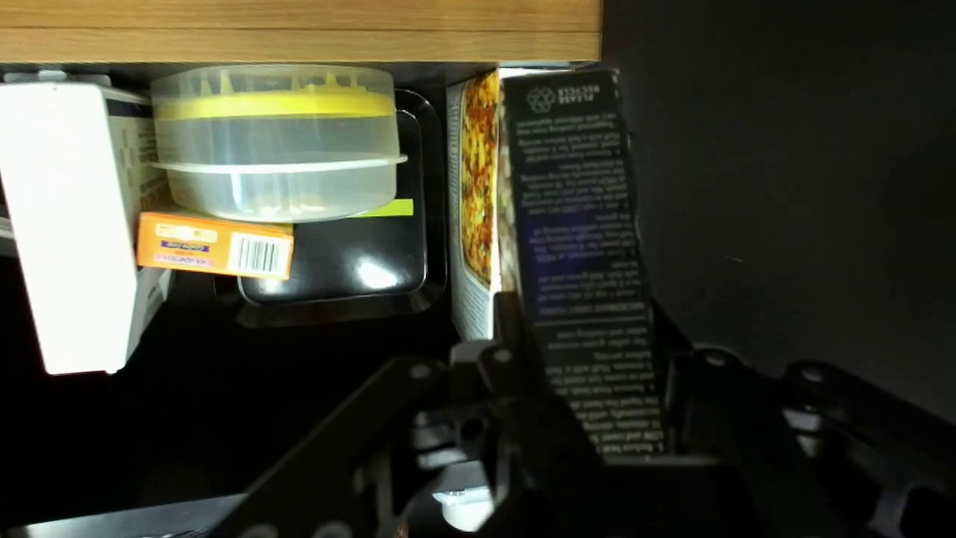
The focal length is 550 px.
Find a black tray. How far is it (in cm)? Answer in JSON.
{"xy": [374, 253], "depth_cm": 64.4}
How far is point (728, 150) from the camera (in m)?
0.267
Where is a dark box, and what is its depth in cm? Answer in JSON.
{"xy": [576, 217], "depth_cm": 14.3}
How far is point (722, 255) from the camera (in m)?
0.278
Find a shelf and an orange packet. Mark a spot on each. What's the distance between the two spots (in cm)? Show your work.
Shelf: at (298, 34), depth ≈ 34.3 cm
Orange packet: at (216, 246), depth ≈ 40.1 cm
Gap in the image plane ≈ 15.2 cm
Depth gap = 40.1 - 34.3 = 5.8 cm
Straight-line distance = √(gap in the image plane² + depth gap²) = √(15.2² + 5.8²) = 16.3 cm
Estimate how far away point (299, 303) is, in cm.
63.8
